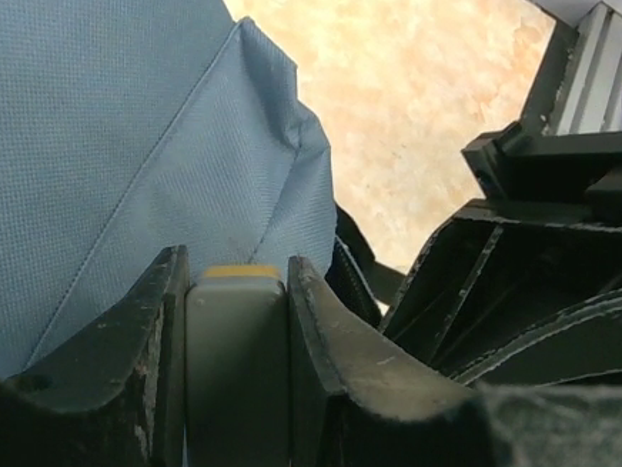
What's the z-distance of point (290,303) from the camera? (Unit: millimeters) 121 mm.
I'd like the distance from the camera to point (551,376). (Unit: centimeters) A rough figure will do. 14 cm.
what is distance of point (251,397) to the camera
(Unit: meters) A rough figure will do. Maybe 0.12 m.
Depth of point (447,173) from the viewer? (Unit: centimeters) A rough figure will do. 53 cm.
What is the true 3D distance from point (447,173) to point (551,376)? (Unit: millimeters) Around 402 mm.
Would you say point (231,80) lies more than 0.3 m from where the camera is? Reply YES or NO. NO
